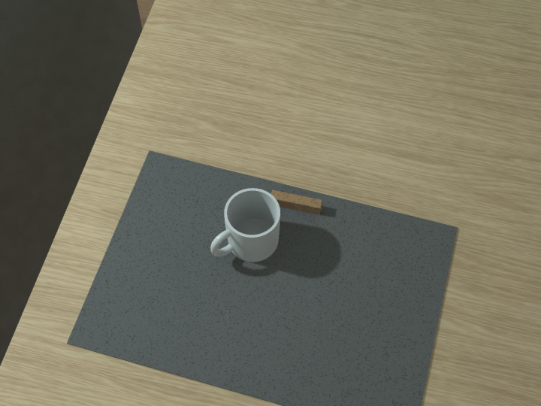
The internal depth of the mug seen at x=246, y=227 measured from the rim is 0.073 m.
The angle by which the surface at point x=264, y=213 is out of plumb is 2 deg.
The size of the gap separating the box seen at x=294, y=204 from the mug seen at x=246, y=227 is 0.023 m.
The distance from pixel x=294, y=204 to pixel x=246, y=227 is 0.075 m.
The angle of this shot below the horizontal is 61 deg.
